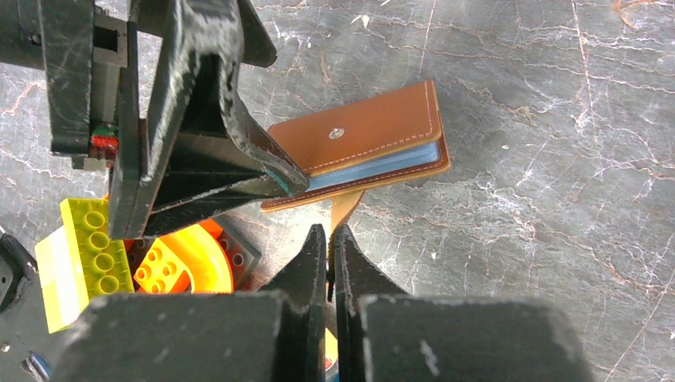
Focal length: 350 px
The depth of the spot at pixel (151, 71) is 29.2cm.
Relative to the camera, the spot at pixel (264, 225) sits at a depth of 24.8cm.
Out of the spot at pixel (360, 138) and the spot at pixel (232, 56), the one further from the camera is the spot at pixel (360, 138).
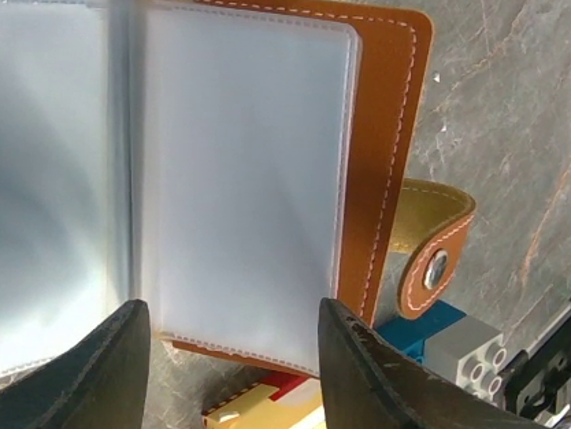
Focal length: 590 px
The depth of the spot at pixel (178, 8) is 13.8cm.
Relative to the camera, the spot at pixel (447, 369) sits at a depth of 26.2cm.
Out of the spot at pixel (96, 159) and the spot at pixel (508, 284), the one further from the camera is the spot at pixel (508, 284).
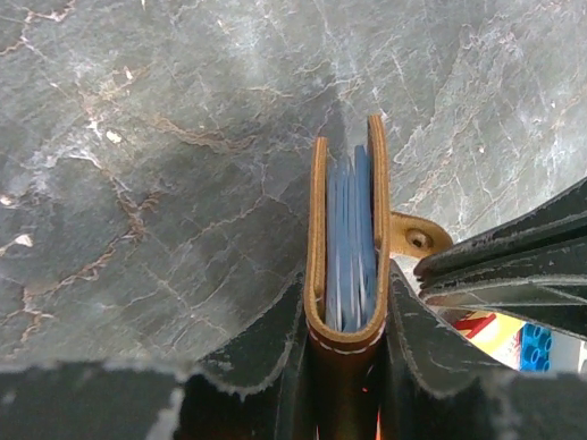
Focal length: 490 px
The depth of the spot at pixel (330, 170) is 12.3cm.
Relative to the camera, the spot at pixel (161, 70) sits at a depth of 13.0cm.
Out of the spot at pixel (150, 247) and the spot at pixel (538, 347), the one further from the camera is the spot at pixel (538, 347).
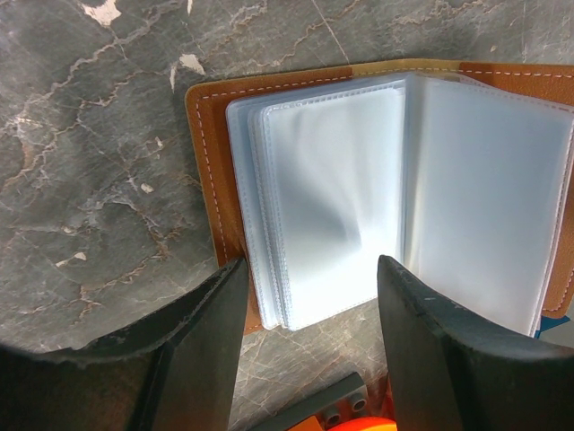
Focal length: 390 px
The depth of the spot at pixel (246, 48) is 12.2cm.
Relative to the camera, the spot at pixel (67, 325) sits at a depth of 14.1cm.
Out of the spot at pixel (216, 67) and the spot at pixel (308, 320), the one further from the camera is the spot at pixel (308, 320).
